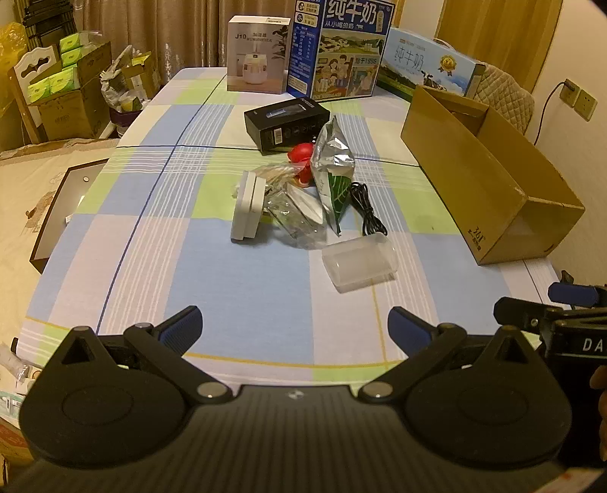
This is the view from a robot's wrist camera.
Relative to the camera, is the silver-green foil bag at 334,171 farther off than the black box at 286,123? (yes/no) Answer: No.
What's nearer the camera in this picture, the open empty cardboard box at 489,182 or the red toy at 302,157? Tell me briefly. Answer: Going with the open empty cardboard box.
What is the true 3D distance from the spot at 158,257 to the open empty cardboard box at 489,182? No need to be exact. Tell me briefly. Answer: Roughly 43 cm.
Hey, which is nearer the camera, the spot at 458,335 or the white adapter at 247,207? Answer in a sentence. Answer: The spot at 458,335 is nearer.
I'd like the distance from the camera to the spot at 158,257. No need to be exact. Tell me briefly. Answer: Estimated at 30 cm.
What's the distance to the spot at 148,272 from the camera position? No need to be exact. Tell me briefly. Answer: Roughly 28 cm from the viewpoint.
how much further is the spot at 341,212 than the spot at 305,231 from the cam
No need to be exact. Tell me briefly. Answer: by 5 cm
